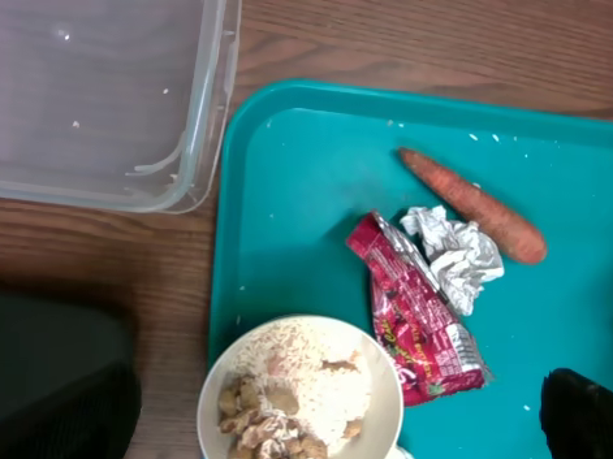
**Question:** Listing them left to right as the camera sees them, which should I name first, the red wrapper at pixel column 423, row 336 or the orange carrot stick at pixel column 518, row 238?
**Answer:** the red wrapper

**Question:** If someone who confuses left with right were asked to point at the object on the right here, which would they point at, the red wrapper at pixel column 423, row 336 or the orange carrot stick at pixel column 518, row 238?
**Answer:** the red wrapper

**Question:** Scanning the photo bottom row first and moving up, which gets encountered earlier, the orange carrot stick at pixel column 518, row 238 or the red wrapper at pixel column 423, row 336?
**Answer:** the red wrapper

